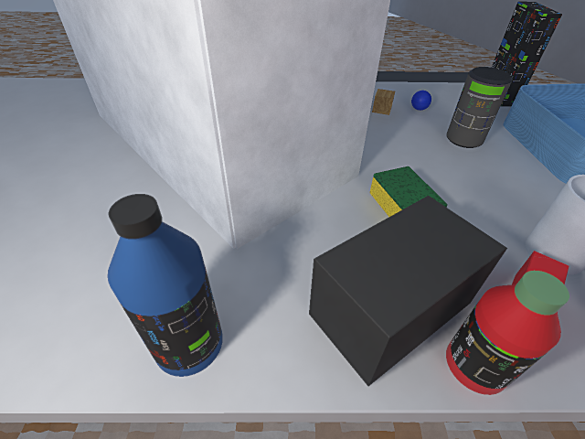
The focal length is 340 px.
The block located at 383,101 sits 27.3 inches from the camera.
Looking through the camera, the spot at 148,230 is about 8.7 inches away.
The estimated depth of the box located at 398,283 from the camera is 11.4 inches.
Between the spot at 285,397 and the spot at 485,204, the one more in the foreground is the spot at 285,397.
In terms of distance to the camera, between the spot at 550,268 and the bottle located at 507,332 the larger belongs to the spot at 550,268.
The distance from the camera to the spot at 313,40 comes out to 13.5 inches.
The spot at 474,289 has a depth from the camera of 13.8 inches.
